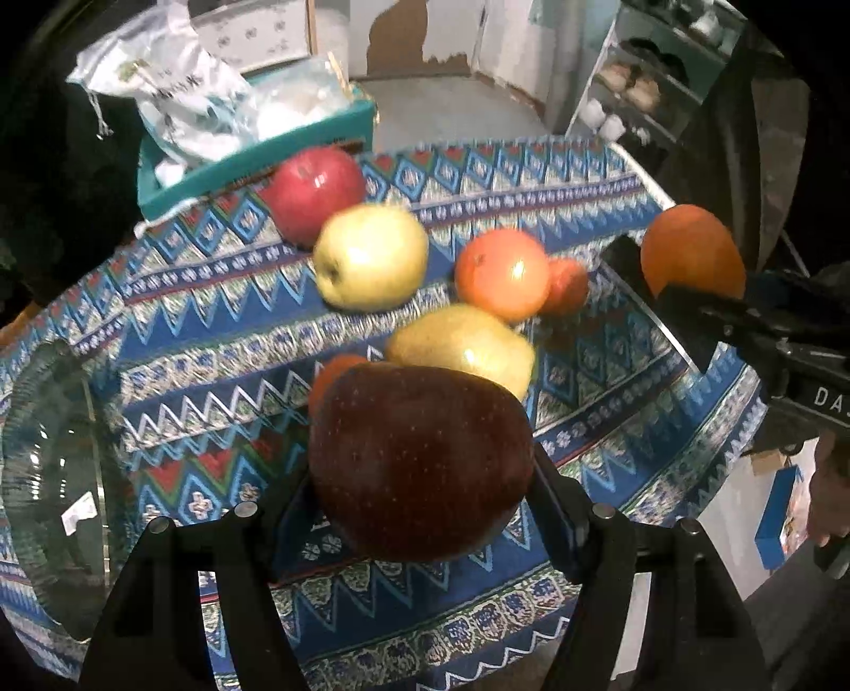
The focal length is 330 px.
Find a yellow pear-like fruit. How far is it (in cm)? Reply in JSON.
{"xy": [456, 337], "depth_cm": 15.5}
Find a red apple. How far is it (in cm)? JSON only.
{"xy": [317, 183], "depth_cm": 18.4}
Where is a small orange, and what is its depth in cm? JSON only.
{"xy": [503, 269], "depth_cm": 18.8}
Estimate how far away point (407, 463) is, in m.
0.07
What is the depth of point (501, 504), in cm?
7.9
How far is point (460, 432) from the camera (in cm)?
7.7
